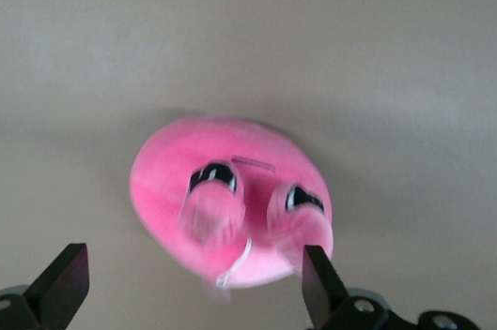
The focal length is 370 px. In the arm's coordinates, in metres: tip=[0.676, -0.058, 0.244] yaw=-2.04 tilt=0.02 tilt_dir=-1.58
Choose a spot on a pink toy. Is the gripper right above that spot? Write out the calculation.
Pink toy: pixel (226, 192)
Where the gripper would land: (200, 222)
Offset right in the image ≈ 0.017 m
Offset up in the image ≈ 0.018 m
Image right, in the arm's axes = (cos(yaw), sin(yaw)) = (cos(-2.04), sin(-2.04)) = (-0.452, -0.892)
Image up, in the arm's axes = (-sin(yaw), cos(yaw)) = (0.892, -0.452)
Move = offset right × image right + offset up × image up = 0.017 × (-0.452, -0.892) + 0.018 × (0.892, -0.452) = (0.008, -0.023) m
Target = tip + move = (0.676, -0.058) + (0.008, -0.023) = (0.684, -0.081) m
Length of the move = √(0.008² + (-0.023)²) = 0.024 m
Lined up (within 0.02 m)? 0.024 ≥ 0.02, so no
